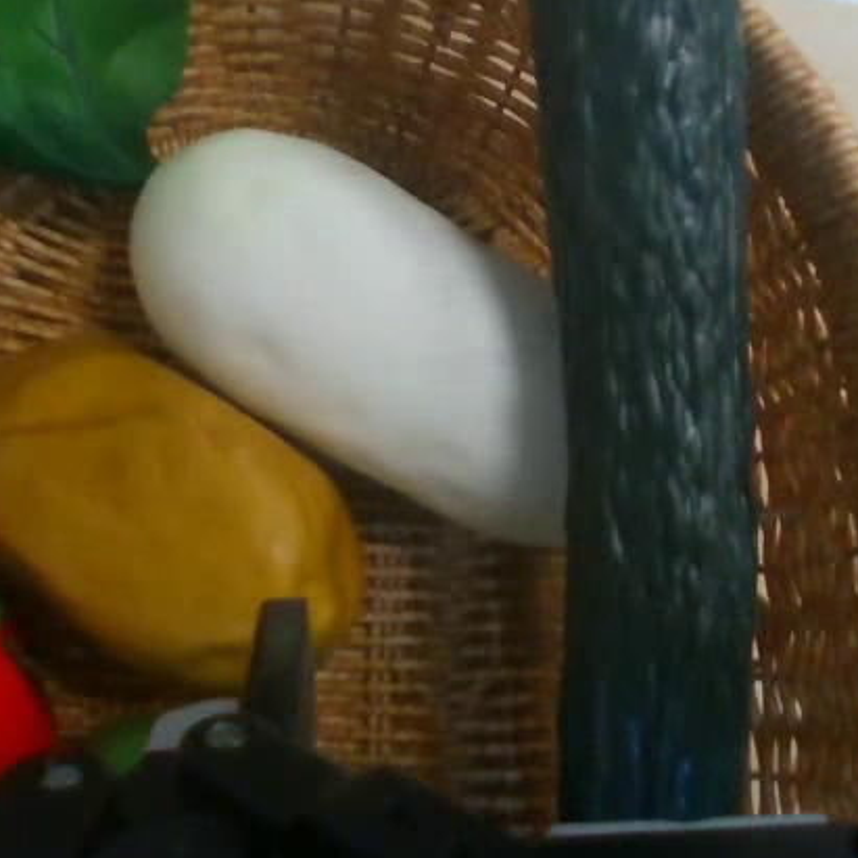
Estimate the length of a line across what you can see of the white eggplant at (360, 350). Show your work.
True size ~ 5.6 cm
Edge pixels: (309, 441), (439, 213)
Size in pixels = sqrt((439 - 309)**2 + (441 - 213)**2) = 262 px
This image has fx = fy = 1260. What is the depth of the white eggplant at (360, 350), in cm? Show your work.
Depth = focal length * true size / size in pixels = 1260 * 5.6 / 262 = 26.9 cm
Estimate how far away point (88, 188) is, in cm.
30.3
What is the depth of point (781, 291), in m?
0.264
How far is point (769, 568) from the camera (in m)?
0.263
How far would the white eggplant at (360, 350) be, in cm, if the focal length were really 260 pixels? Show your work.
Depth = focal length * true size / size in pixels = 260 * 5.6 / 262 = 5.6 cm
